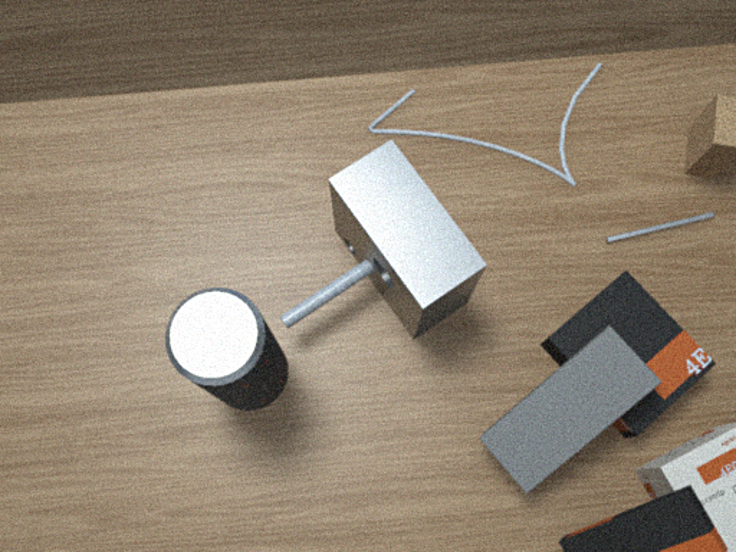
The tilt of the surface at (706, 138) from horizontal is 90°.
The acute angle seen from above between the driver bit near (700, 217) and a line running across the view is 14°.
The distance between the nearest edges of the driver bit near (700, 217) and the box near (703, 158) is 2.7 centimeters.
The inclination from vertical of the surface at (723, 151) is 2°.
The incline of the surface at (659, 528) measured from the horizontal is 38°.
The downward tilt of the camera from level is 74°.
